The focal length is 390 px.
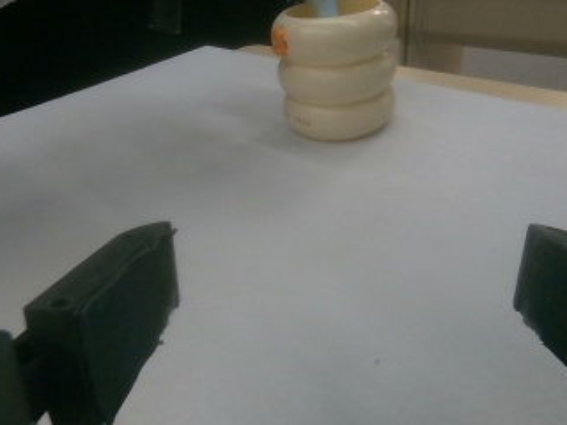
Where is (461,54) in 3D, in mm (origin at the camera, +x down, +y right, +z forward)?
(-864, 971, 2025)

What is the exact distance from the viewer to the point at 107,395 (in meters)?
0.066

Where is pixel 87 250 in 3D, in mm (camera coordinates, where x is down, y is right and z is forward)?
(25, -130, 264)

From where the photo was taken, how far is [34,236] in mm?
285

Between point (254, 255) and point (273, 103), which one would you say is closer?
point (254, 255)

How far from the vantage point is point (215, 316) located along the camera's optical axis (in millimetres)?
205

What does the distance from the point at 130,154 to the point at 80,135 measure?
93mm

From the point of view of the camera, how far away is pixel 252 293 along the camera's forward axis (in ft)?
0.701

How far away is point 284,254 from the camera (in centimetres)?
23.4

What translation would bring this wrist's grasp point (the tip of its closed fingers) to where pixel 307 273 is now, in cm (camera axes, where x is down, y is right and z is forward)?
(2.6, -0.2, 10.7)

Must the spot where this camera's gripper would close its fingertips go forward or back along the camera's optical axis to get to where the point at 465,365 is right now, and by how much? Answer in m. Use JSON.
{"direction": "forward", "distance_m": 0.051}

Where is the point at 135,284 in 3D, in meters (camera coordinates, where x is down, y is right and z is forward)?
(0.013, -0.028, 0.074)

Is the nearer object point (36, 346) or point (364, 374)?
point (36, 346)

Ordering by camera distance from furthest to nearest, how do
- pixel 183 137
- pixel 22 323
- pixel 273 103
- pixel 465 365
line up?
pixel 273 103, pixel 183 137, pixel 22 323, pixel 465 365

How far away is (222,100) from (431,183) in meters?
0.275

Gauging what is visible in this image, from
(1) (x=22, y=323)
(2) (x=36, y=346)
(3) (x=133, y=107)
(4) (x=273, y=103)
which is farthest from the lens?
(3) (x=133, y=107)

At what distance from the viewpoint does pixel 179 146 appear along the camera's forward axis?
37.0 cm

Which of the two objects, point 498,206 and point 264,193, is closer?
point 498,206

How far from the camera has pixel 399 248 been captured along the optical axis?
224 mm

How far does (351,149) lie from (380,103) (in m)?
0.047

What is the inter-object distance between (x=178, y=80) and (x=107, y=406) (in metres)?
0.517

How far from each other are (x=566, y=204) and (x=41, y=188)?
399mm

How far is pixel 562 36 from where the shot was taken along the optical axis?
4.170 ft

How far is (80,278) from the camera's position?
0.226 feet

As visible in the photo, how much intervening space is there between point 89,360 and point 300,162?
26.7 centimetres

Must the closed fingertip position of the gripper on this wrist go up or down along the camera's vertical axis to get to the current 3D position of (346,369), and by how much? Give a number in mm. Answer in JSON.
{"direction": "down", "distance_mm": 62}

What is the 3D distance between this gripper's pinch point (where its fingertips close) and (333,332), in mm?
90
